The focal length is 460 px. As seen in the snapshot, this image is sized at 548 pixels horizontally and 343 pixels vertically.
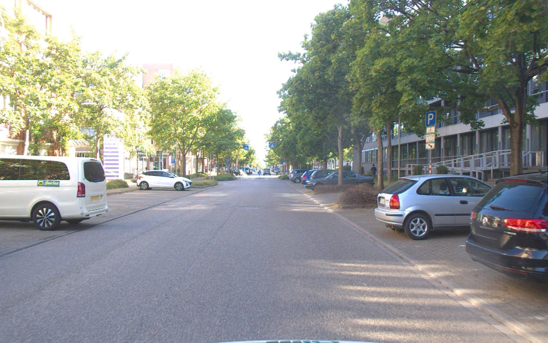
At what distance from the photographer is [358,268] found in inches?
294

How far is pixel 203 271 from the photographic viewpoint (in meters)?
7.09

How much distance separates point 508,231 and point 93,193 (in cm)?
1043

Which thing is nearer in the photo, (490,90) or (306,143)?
(490,90)

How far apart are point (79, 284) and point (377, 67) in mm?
10326

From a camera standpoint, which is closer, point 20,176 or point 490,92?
point 20,176

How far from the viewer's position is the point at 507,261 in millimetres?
5396

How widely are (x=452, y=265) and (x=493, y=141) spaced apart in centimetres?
3423

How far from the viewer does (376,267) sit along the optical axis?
7536 millimetres

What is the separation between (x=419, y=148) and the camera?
56740mm

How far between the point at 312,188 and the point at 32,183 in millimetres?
22037

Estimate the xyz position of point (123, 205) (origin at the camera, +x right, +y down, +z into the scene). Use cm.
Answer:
(-690, 154, 2050)

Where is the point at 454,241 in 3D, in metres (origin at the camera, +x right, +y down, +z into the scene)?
(3.83, 1.49, 10.00)

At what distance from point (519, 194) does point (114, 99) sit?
121 ft

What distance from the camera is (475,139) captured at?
126 ft

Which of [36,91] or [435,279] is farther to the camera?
[36,91]

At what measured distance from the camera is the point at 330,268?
7.38 meters

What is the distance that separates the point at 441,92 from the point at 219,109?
2322 centimetres

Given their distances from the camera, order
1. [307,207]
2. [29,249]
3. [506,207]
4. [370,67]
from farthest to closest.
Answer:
[307,207], [370,67], [29,249], [506,207]

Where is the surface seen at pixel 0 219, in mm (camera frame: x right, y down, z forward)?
(-7262, 1271, 12049)

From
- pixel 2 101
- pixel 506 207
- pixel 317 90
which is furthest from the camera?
pixel 2 101

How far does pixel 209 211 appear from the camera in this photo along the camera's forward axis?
17521mm

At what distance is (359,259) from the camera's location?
27.1 feet
